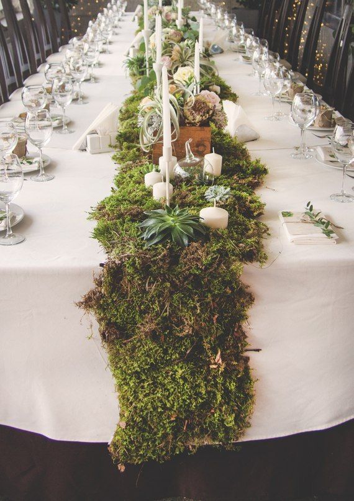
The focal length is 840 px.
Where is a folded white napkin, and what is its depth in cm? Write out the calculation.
Location: (303, 230)
Edge pixels: (279, 216), (333, 243)
Apparent span = sqrt((333 - 279)^2 + (243 - 216)^2) = 60 px
Physical span ≈ 13.4 cm
Depth = focal length * physical span / apparent span = 840 * 13.4 / 60 = 187.6 cm
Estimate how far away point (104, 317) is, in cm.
174.3
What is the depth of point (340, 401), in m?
1.886
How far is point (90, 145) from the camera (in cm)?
237.8
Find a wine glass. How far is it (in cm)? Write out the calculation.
Location: (343, 154)
Edge pixels: (343, 121), (343, 202)
Apparent span = 202 - 121 = 81 px
Physical span ≈ 19.4 cm
Depth = focal length * physical span / apparent span = 840 * 19.4 / 81 = 201.2 cm
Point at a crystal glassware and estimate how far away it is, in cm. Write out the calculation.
Location: (39, 138)
Edge pixels: (38, 111), (42, 181)
Apparent span = sqrt((42 - 38)^2 + (181 - 111)^2) = 70 px
Physical span ≈ 18.1 cm
Depth = focal length * physical span / apparent span = 840 * 18.1 / 70 = 217.2 cm
